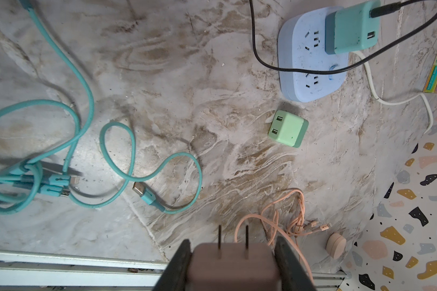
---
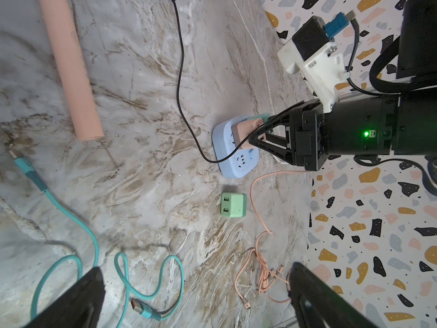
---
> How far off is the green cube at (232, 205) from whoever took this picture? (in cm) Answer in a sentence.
The camera's distance to the green cube at (232, 205) comes out to 32.2cm.
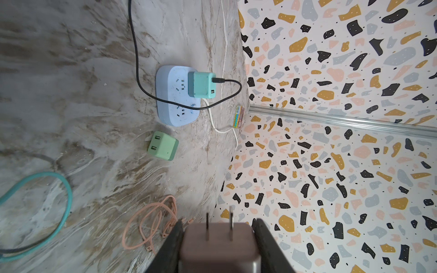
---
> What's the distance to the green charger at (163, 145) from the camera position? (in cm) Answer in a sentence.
Relative to the camera, the green charger at (163, 145) sits at a depth of 26.4cm.
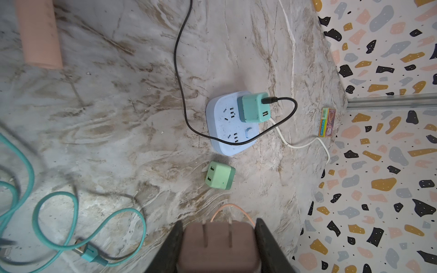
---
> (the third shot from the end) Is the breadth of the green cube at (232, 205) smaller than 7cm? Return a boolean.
True
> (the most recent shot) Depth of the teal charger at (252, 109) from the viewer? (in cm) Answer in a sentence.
The teal charger at (252, 109) has a depth from the camera of 23.4cm.
